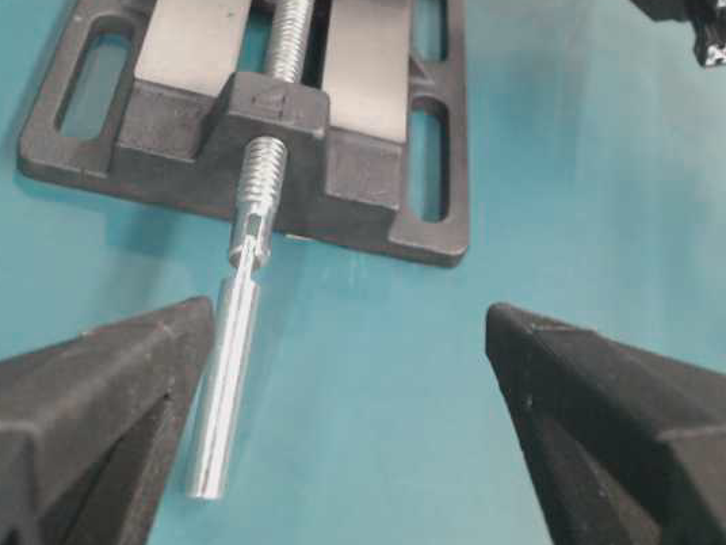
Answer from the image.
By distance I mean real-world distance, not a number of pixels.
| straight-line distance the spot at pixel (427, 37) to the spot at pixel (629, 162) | 10.9cm. |
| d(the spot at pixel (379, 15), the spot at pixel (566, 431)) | 26.3cm. |
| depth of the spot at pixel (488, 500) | 27.7cm. |
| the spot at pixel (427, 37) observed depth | 40.5cm. |
